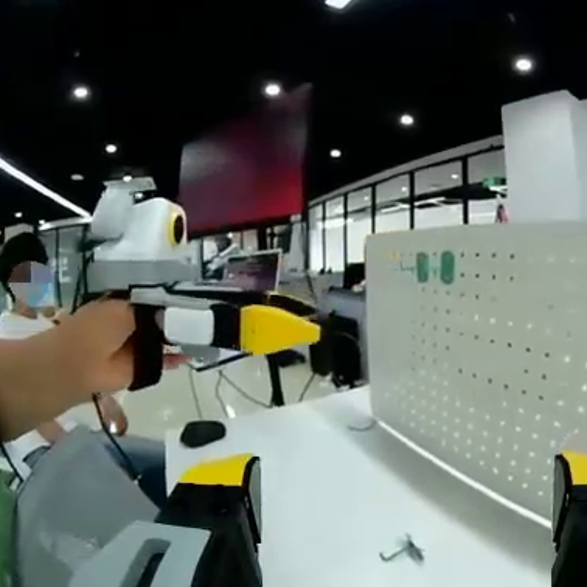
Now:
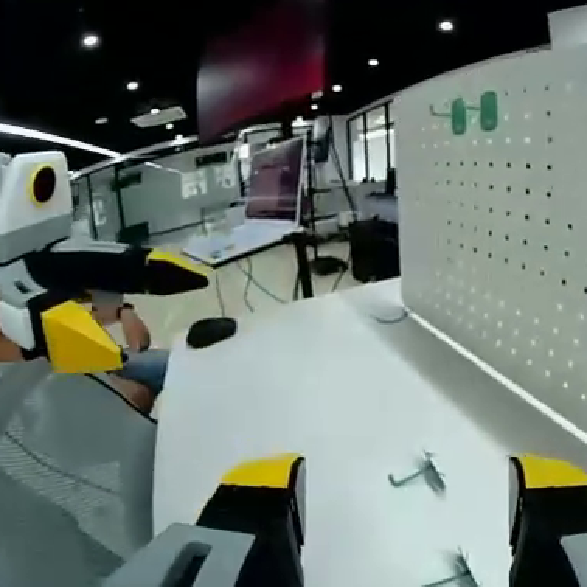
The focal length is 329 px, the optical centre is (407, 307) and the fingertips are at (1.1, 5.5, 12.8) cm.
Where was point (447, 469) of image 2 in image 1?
[424, 545]
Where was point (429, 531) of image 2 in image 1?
out of view
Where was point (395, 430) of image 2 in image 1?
[375, 518]
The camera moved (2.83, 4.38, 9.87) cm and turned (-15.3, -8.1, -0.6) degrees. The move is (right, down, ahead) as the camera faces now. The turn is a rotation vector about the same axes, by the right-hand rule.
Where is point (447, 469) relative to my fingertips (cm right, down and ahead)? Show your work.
In image 1: (424, 545)
Lens distortion: too large to triangulate
Depth by eye ≈ 27.5 cm
Right of the camera ≈ 3.7 cm
Down from the camera ≈ 14.9 cm
Offset = (right, down, depth) − fingertips = (3.7, 14.9, 27.5) − (1.1, 5.5, 12.8) = (2.6, 9.4, 14.7) cm
Is that point where the fingertips would close? no
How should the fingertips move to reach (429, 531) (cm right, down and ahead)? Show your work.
In image 1: out of view, so can't triangulate
Depth by eye ≈ 21.5 cm
Right of the camera ≈ 1.7 cm
Down from the camera ≈ 17.7 cm
Offset = (right, down, depth) − fingertips = (1.7, 17.7, 21.5) − (1.1, 5.5, 12.8) = (0.6, 12.2, 8.7) cm
Is that point where the fingertips would close? no
